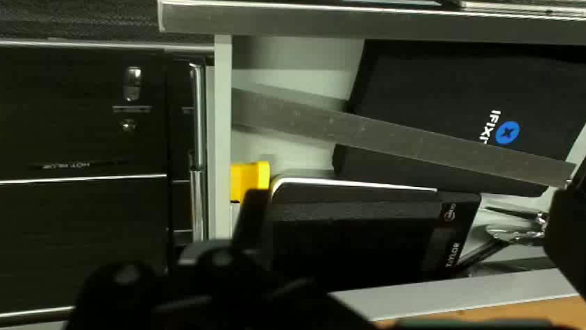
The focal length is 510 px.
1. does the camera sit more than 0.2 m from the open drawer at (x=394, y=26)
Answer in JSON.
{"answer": true}
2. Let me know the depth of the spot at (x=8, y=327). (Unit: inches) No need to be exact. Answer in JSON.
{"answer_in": 14}
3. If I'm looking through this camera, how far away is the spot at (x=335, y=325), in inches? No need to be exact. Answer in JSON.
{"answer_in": 3}
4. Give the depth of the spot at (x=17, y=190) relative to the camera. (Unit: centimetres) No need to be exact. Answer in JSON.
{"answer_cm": 36}
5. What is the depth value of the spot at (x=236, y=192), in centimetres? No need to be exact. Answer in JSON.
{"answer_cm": 40}
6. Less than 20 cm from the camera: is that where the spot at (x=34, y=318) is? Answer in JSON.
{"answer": false}
